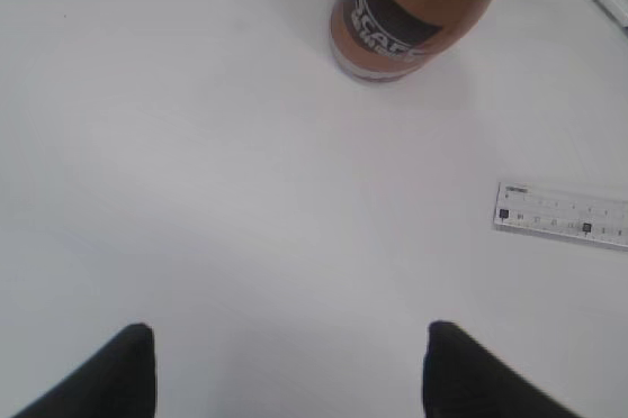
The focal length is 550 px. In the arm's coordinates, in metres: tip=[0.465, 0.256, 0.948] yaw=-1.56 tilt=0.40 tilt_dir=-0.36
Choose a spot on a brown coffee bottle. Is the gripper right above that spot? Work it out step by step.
Brown coffee bottle: pixel (404, 24)
Spot straight below the gripper: (234, 276)
Offset right in the picture ≈ 0.063 m
Offset up in the picture ≈ 0.112 m
Picture right, in the arm's axes = (cos(yaw), sin(yaw)) = (cos(-1.56), sin(-1.56)) = (0.011, -1.000)
Picture up, in the arm's axes = (-sin(yaw), cos(yaw)) = (1.000, 0.011)
Move = offset right × picture right + offset up × picture up = 0.063 × (0.011, -1.000) + 0.112 × (1.000, 0.011) = (0.113, -0.062) m
New position = tip + move = (0.465, 0.256) + (0.113, -0.062) = (0.578, 0.194) m
Length of the move = √(0.113² + (-0.062)²) = 0.129 m
Lined up (within 0.02 m)? 0.129 ≥ 0.02, so no
